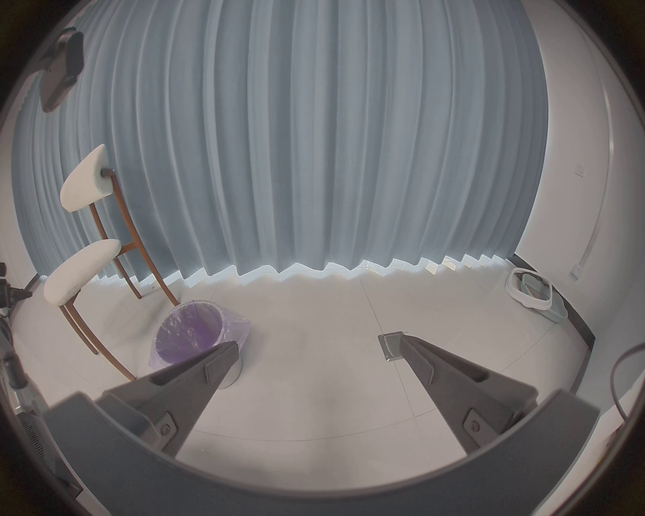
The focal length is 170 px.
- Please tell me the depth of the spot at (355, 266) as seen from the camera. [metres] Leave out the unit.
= 0.955
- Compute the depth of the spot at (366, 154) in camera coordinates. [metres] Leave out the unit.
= 0.629
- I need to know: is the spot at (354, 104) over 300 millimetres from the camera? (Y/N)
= Y
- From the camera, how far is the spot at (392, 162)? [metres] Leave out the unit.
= 0.670
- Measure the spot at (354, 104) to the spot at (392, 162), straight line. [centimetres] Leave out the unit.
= 29.2
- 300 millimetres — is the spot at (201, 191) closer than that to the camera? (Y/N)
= N
